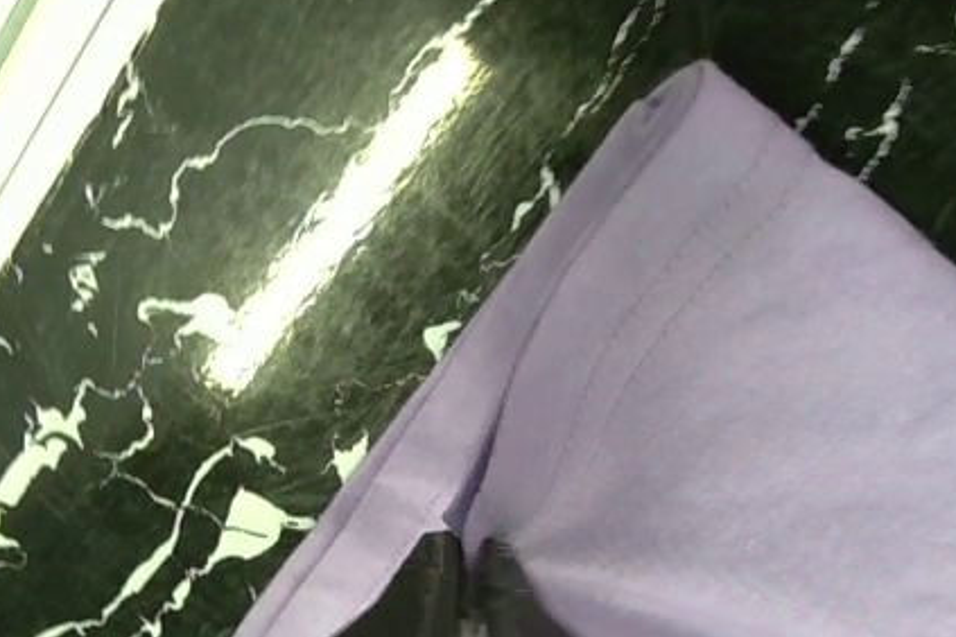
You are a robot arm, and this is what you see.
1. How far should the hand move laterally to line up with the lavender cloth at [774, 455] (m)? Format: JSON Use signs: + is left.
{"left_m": -0.057}
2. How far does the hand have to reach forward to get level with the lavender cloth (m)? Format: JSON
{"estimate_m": 0.026}
